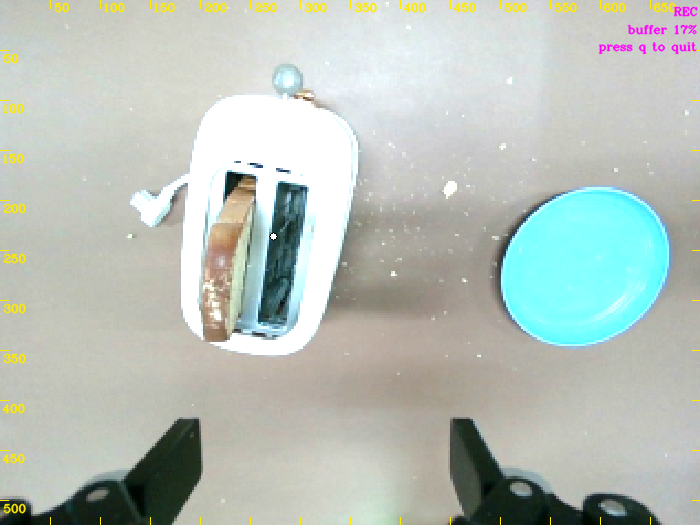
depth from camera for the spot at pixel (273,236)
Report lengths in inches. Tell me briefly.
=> Depth: 14.5 inches.
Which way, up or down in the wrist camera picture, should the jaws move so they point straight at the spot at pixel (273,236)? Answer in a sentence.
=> The gripper should go up.
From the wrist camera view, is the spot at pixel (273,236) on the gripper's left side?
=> yes
